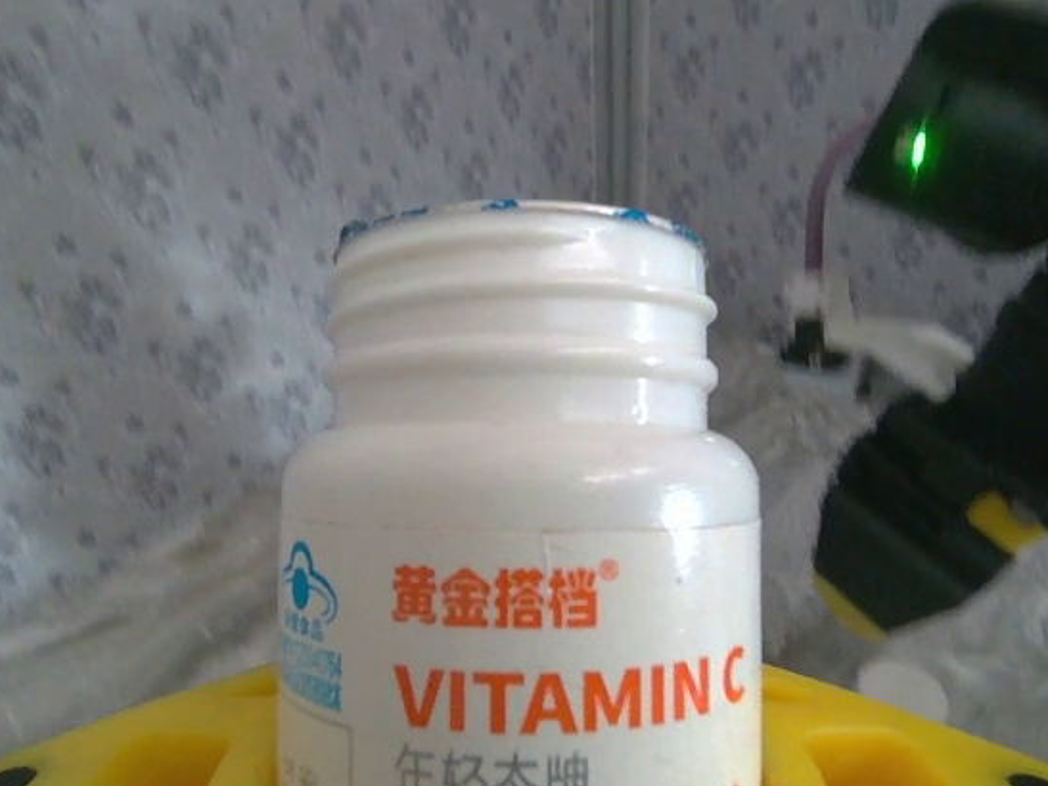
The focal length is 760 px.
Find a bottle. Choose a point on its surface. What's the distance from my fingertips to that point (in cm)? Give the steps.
Where the fingertips would meet: pixel (516, 698), depth ≈ 9.3 cm
Bottle: pixel (520, 530), depth ≈ 5.4 cm
Ahead = object depth - fingertip depth = 5.4 - 9.3 = -3.9 cm
Right of the fingertips ≈ 0.0 cm
Down from the fingertips ≈ -2.7 cm
Total distance = √(ahead² + right² + down²) = √((-3.9)² + 0.0² + (-2.7)²) = 4.7 cm
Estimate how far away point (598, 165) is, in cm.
80.9
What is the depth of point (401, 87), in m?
0.602
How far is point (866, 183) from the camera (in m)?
0.251
